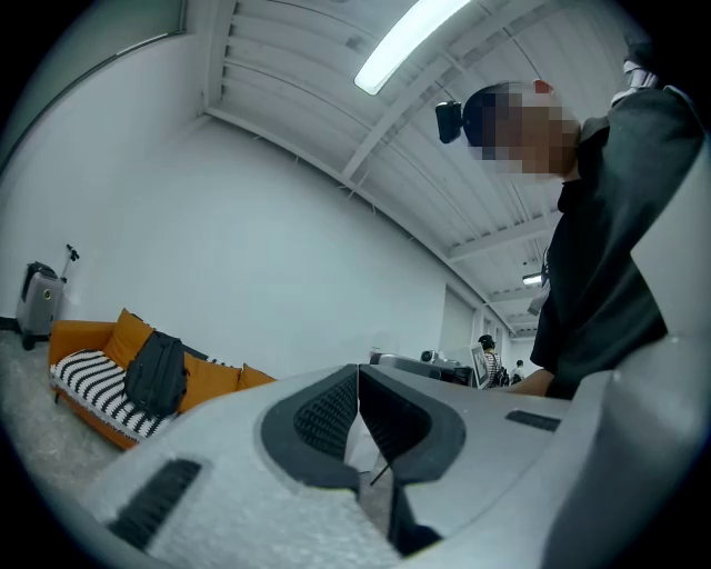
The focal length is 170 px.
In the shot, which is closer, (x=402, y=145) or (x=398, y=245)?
(x=402, y=145)

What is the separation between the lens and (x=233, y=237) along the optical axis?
1.180 m

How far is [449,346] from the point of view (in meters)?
2.488

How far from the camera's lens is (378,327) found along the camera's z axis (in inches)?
67.73

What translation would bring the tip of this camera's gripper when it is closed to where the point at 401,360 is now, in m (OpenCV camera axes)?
(0.037, 0.022, 0.047)

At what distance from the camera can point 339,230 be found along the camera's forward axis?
5.583 feet

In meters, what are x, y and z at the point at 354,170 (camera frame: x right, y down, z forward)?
(-0.014, -1.167, 1.512)

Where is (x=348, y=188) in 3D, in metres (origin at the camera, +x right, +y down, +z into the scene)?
(-0.096, -1.164, 1.848)

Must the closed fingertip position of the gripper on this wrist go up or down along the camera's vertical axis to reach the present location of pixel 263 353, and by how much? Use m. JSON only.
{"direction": "down", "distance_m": 0.476}

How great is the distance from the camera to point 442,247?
2.303m

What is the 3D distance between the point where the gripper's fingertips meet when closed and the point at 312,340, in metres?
1.373

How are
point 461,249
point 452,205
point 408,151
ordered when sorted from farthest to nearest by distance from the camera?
point 461,249 → point 452,205 → point 408,151

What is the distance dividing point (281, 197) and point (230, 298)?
3.418 feet

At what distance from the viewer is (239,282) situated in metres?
1.154

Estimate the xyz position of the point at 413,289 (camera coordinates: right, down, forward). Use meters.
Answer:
(0.742, 0.054, 2.103)

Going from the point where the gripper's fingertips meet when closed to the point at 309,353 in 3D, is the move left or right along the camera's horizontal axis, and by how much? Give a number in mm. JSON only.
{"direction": "left", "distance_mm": 401}

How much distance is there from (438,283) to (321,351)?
196.1cm

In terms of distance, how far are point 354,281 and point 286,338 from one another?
2.742 ft

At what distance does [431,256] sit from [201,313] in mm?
2809

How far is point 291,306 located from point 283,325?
16.6cm

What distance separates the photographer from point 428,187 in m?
1.630

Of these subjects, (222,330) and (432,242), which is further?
(432,242)

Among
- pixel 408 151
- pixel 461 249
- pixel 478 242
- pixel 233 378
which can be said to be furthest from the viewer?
pixel 461 249

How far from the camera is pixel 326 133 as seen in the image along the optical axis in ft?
4.454

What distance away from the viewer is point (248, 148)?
1.313m

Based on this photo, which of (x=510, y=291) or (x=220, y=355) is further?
(x=510, y=291)

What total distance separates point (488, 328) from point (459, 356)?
14.643 feet
